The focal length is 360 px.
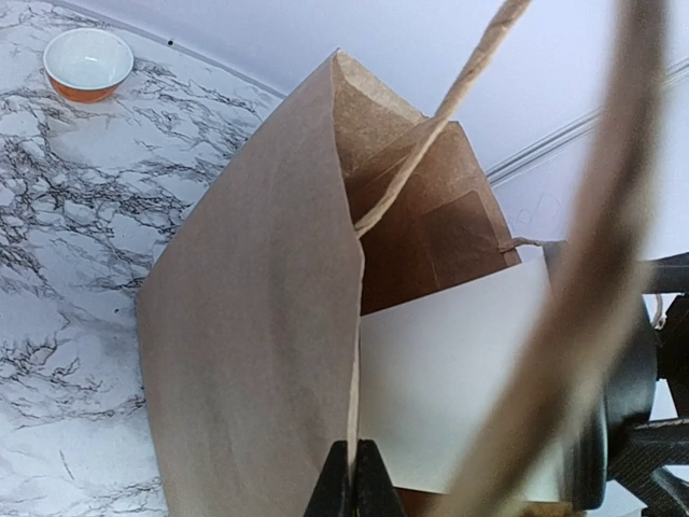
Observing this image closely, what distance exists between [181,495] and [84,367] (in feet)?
0.486

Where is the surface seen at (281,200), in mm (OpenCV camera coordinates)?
(-27, -25, 139)

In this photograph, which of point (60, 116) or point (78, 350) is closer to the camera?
point (78, 350)

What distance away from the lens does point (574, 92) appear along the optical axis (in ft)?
1.986

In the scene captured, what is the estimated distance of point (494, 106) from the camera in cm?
66.3

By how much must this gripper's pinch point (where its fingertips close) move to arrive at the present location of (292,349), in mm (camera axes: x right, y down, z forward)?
(-22, -23, 33)

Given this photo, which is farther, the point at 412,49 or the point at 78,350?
the point at 412,49

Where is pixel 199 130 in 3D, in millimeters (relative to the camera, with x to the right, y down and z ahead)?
(-210, -187, 453)

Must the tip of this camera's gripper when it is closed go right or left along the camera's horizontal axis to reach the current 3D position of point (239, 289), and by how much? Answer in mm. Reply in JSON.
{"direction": "left", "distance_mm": 51}

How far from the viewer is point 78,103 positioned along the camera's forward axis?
335 millimetres

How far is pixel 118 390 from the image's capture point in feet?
0.927

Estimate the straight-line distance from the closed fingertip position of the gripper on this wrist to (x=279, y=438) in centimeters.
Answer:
4.8

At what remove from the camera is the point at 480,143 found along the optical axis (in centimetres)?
76.7

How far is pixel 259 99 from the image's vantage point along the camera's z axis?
556 millimetres

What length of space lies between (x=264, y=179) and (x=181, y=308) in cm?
11.8

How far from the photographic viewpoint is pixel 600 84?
576 millimetres

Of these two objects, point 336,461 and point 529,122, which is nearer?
point 336,461

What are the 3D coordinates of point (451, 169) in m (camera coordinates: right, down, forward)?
(0.064, -0.061, 0.218)

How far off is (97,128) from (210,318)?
0.346 metres

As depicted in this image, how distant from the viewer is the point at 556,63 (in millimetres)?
548

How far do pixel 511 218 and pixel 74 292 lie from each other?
85.4 centimetres

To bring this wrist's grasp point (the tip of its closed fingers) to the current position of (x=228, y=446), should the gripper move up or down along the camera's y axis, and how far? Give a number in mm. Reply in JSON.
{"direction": "down", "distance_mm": 39}

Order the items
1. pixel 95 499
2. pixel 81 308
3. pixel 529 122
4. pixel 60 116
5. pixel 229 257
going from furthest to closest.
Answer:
pixel 529 122, pixel 60 116, pixel 81 308, pixel 95 499, pixel 229 257

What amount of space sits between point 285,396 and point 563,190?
0.804m

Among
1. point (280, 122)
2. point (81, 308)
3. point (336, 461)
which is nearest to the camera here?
point (336, 461)

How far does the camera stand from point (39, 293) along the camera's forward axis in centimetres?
25.7

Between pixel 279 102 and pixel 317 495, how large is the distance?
2.061ft
